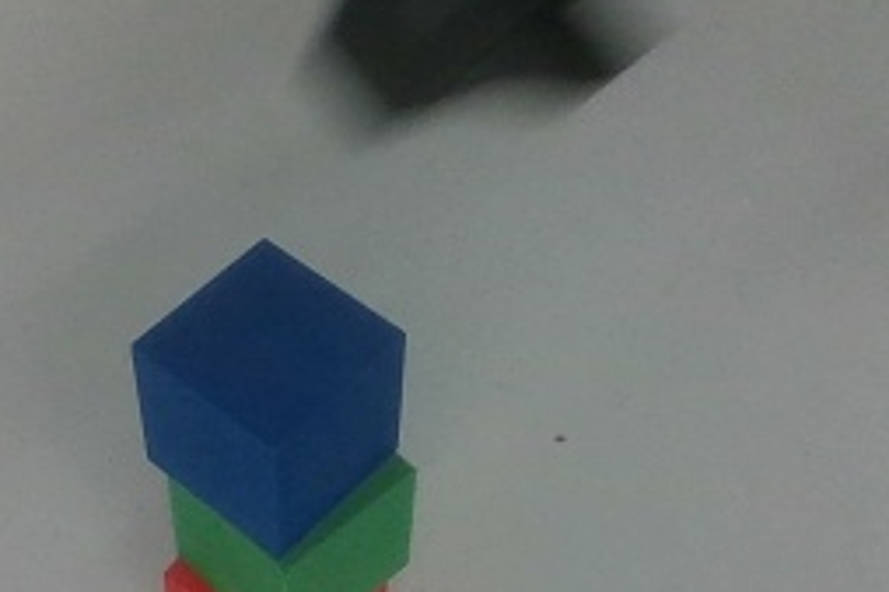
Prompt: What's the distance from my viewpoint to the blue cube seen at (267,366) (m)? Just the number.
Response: 0.398

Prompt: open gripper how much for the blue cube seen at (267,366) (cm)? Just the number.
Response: 7.1

